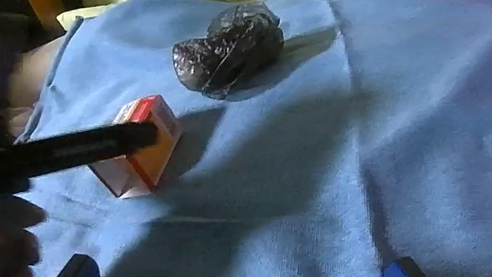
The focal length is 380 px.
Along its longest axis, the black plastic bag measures 11.5 centimeters.
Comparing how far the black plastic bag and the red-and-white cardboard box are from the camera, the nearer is the red-and-white cardboard box.
